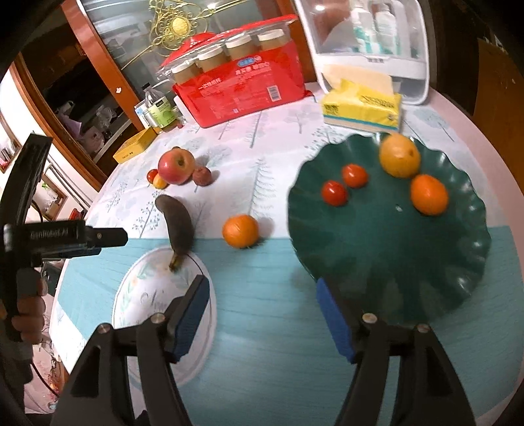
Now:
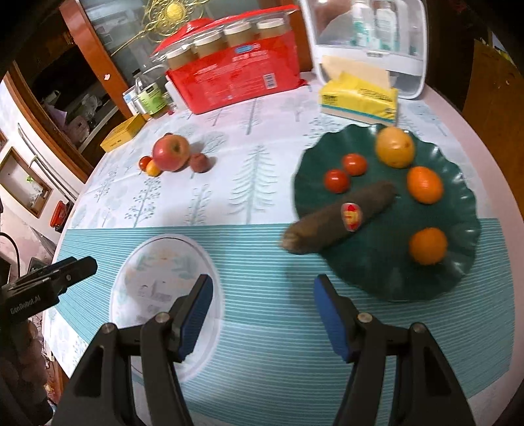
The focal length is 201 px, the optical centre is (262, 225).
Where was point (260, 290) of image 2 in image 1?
[252, 304]
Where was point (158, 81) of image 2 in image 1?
[167, 95]
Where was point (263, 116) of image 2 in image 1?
[267, 128]
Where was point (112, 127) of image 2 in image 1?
[125, 139]
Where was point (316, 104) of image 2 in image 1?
[320, 114]
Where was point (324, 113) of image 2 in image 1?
[327, 124]
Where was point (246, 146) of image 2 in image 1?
[249, 159]
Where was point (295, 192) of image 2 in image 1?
[290, 205]
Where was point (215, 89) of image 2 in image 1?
[220, 103]
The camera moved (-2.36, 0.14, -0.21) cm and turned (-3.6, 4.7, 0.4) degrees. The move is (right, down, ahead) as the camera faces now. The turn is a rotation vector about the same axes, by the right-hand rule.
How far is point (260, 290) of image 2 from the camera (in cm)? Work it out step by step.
In image 1: (252, 304)
Lens distortion: small
Without the rotation = (252, 304) rotated by (3.6, -4.7, -0.4) degrees = (236, 290)
Disparity in x = 236 - 260 = -24 px
Pixels from centre = 236 - 262 = -26 px
Depth = (focal length * move right - pixels from centre * move ahead) / disparity = (201 * (-2.36) - (-26) * (-0.21)) / (-24) = (-474.36 - 5.46) / (-24) = -479.82 / (-24) = 20.0 cm
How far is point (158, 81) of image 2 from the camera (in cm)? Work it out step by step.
In image 1: (167, 95)
Lens distortion: too large to triangulate
Depth by eye ≈ 45.8 cm
